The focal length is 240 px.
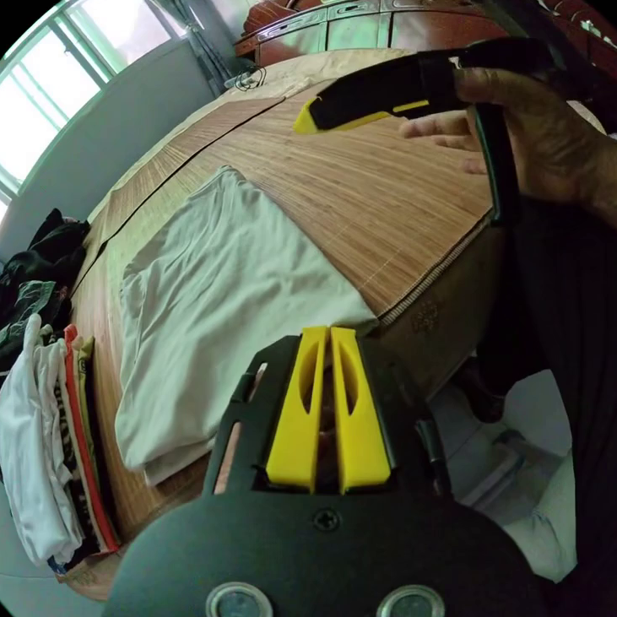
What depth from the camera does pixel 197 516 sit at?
4.0 centimetres

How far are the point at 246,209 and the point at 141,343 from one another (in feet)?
0.862

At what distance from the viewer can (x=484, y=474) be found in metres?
0.442

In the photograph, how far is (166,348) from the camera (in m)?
0.291

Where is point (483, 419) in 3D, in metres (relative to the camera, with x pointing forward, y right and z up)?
(0.499, 0.487, -0.302)

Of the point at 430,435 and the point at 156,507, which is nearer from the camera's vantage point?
the point at 430,435

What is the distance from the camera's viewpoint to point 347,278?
24.9 cm

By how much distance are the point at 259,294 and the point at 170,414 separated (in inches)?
6.55

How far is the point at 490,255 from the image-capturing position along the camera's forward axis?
0.743 ft

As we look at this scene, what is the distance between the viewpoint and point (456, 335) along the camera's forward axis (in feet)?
0.812

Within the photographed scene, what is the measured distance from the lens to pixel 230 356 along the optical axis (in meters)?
0.251

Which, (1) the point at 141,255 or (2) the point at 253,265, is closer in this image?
(2) the point at 253,265

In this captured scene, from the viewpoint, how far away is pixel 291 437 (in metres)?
0.067

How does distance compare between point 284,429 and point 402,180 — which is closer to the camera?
point 284,429

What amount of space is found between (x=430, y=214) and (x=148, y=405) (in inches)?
16.42

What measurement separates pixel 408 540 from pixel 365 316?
0.185m

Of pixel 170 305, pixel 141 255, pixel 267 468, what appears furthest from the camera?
pixel 141 255

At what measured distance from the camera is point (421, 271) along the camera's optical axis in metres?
0.221

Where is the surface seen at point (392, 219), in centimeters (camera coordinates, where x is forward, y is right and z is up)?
(26.3, 9.8, 10.8)

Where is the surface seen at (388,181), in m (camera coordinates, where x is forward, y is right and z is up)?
(0.299, 0.109, 0.182)

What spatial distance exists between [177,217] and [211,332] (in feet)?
1.009

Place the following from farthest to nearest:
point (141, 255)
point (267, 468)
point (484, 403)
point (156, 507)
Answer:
point (484, 403), point (141, 255), point (156, 507), point (267, 468)

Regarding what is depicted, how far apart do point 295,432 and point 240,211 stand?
0.371 meters
